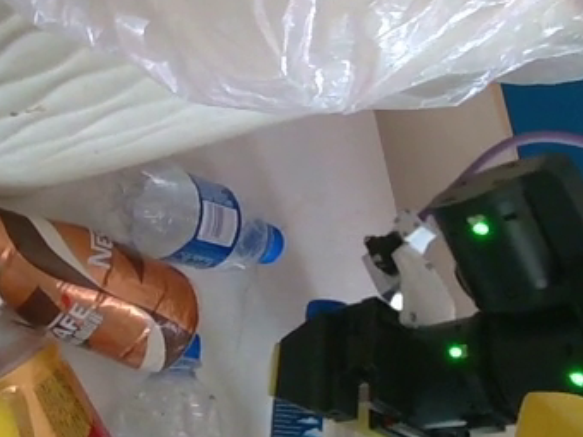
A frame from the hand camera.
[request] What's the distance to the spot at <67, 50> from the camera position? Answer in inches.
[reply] Maybe 8.0in.
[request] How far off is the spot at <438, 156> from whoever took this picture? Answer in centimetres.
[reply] Estimated at 79.0cm.
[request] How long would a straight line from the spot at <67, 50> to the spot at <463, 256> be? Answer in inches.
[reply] About 8.2in, straight-line.
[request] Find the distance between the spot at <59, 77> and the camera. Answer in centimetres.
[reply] Around 21.7cm.
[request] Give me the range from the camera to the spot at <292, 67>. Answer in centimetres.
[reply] It's 16.1cm away.
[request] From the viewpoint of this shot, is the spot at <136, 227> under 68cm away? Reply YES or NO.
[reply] YES.
